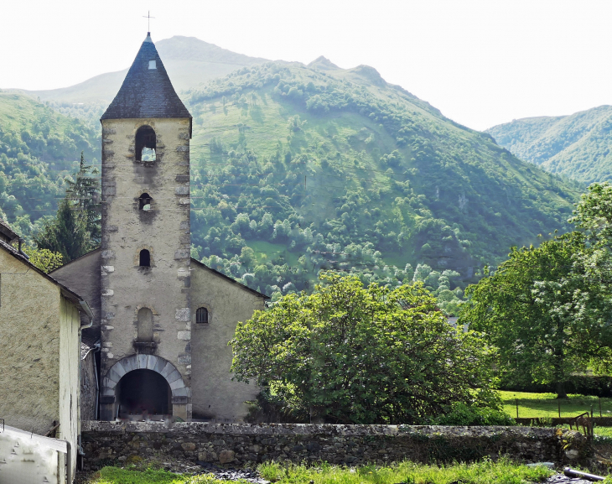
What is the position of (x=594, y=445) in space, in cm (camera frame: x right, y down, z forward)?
(818, 577, 1950)

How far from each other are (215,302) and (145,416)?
16.5 ft

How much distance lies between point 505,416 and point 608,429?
826cm

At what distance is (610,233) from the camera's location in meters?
29.4

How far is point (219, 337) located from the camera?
26.8 m

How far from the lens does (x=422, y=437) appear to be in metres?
14.7

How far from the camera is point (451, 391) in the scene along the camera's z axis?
20953 millimetres

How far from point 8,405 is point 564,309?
2483cm

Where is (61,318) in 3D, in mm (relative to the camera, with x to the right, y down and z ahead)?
(-5262, 1643, 14828)

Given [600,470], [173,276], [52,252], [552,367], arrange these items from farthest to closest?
[52,252]
[552,367]
[173,276]
[600,470]

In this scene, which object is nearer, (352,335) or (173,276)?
(352,335)

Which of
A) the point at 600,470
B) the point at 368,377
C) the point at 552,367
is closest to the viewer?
the point at 600,470

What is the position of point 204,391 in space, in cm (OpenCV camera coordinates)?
(-387, 572, 2639)

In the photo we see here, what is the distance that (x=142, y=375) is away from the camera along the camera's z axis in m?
26.8

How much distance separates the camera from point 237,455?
1472 centimetres

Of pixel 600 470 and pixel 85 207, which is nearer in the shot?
pixel 600 470

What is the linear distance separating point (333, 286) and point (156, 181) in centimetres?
845

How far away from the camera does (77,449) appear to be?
15.0m

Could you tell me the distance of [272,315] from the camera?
23250mm

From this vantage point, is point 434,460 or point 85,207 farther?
point 85,207

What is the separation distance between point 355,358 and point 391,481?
7787 millimetres

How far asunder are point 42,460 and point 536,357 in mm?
27489

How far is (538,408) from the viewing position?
102 feet
